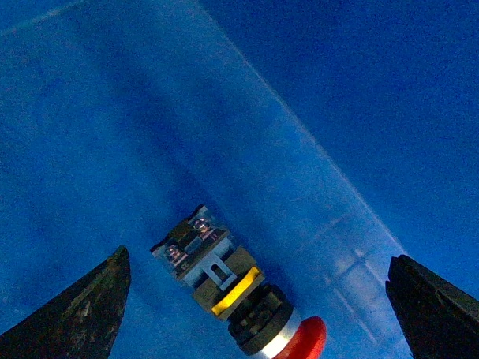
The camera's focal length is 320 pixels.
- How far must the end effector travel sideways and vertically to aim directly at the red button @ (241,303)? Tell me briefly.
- The offset is 0.004 m to the left and 0.044 m down.
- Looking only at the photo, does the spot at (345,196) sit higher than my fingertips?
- Yes.
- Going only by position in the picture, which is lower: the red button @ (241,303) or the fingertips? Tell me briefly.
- In the picture, the red button @ (241,303) appears lower than the fingertips.
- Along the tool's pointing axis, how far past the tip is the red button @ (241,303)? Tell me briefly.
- 0.022 m in the pointing direction.
